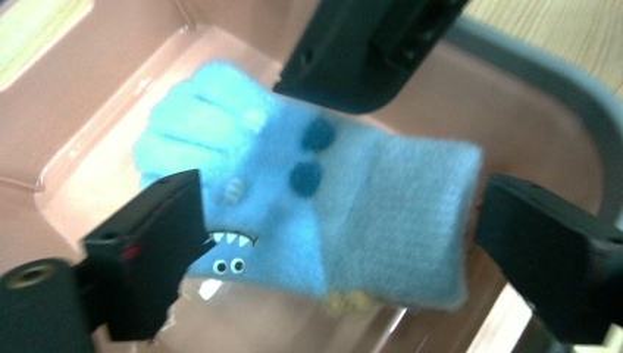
The camera's distance to the pink bin at (88, 94) comes out to 213 mm.
Behind the spot at (460, 189), at a greater camera distance, sits the spot at (130, 138), by 123 mm.
The distance from the pink bin at (88, 94) to the small blue knitted glove at (368, 199) is 207 mm.
The z-distance from the camera to the small blue knitted glove at (368, 199) is 112 mm.
Of the spot at (463, 43) and the spot at (426, 71), the lower depth value goes to the spot at (463, 43).
